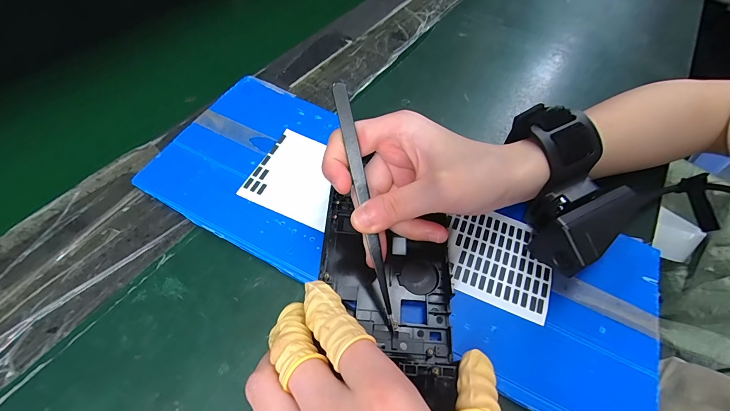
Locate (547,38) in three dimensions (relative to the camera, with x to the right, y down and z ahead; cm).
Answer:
(20.3, -18.5, 36.9)

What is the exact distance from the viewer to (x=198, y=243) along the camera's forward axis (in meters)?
0.207

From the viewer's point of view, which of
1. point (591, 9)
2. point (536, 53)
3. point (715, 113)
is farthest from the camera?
point (591, 9)

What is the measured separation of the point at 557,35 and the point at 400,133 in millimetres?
326

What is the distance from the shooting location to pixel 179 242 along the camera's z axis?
0.678 feet

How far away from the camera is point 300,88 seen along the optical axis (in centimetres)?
29.4

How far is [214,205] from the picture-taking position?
0.709ft

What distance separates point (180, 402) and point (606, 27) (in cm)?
52.8

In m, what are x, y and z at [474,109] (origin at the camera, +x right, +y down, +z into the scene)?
(0.098, -0.086, 0.295)

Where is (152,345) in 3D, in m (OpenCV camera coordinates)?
(-0.113, 0.074, 0.176)

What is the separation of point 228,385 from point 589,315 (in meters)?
0.205

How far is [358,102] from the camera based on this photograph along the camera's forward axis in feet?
0.947

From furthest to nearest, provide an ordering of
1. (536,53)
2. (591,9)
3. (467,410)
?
(591,9) > (536,53) > (467,410)

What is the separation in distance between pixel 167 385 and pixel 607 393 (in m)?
0.227

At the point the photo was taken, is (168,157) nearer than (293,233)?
No

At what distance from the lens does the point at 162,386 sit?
0.166 meters

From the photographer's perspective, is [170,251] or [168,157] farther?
[168,157]

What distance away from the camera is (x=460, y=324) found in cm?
18.8

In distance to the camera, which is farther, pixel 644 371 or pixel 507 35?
pixel 507 35

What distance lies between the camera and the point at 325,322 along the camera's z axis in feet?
0.446

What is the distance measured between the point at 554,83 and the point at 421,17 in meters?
0.161

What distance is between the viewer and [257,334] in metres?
0.182

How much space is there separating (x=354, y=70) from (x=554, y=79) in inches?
7.87
